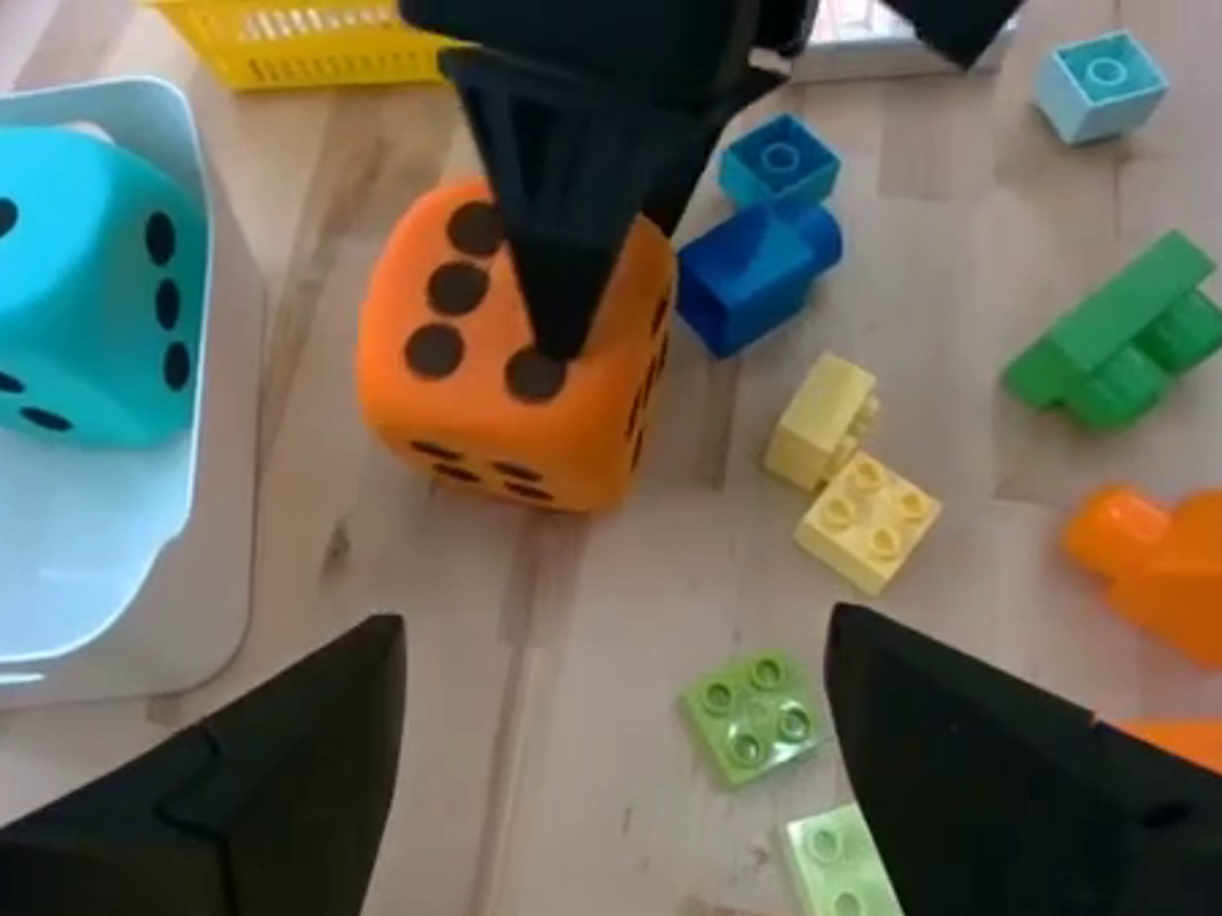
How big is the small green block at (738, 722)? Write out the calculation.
True span ≈ 3.2 cm
Edge pixels: (701, 740), (802, 693)
Span in the image = √((802 - 701)² + (740 - 693)²) = 111 px
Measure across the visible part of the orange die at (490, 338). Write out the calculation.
True span ≈ 8.7 cm
Edge pixels: (361, 306), (656, 379)
Span in the image = √((656 - 361)² + (379 - 306)²) = 304 px
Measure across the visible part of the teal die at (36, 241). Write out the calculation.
True span ≈ 10.0 cm
Edge pixels: (18, 430), (47, 128)
Span in the image = √((47 - 18)² + (430 - 128)²) = 303 px
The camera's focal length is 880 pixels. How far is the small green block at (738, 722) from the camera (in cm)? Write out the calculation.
Distance from the camera = focal length · true span / span in the image = 880 · 3.2 / 111 = 25.4 cm
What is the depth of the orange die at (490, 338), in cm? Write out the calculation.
Distance from the camera = focal length · true span / span in the image = 880 · 8.7 / 304 = 25.2 cm
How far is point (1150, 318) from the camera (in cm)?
27.5
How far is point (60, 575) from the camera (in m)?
0.307
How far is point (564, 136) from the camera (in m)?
0.194
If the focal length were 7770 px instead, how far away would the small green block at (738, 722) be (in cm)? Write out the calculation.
Distance from the camera = focal length · true span / span in the image = 7770 · 3.2 / 111 = 224.0 cm
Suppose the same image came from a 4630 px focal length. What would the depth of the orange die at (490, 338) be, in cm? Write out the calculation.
Distance from the camera = focal length · true span / span in the image = 4630 · 8.7 / 304 = 132.5 cm
